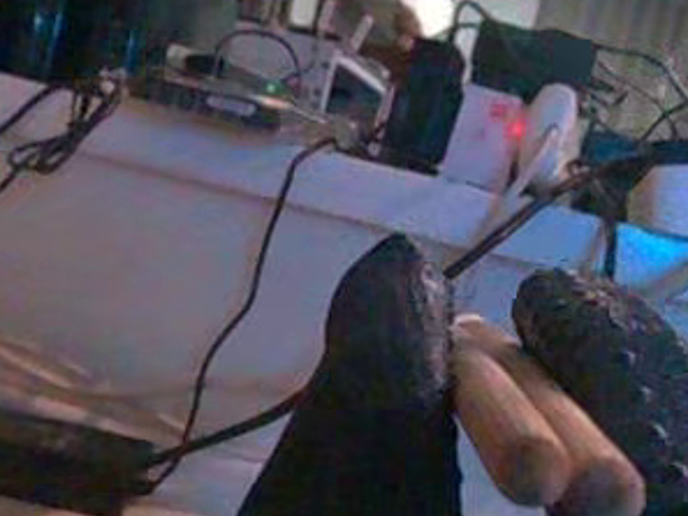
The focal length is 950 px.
Camera-to-point at (364,142) range, in inches? 23.9
I'd like the distance from the camera to the point at (45,355). (in inches) 24.0
Estimate depth: the point at (480,156). (in inches) 23.2
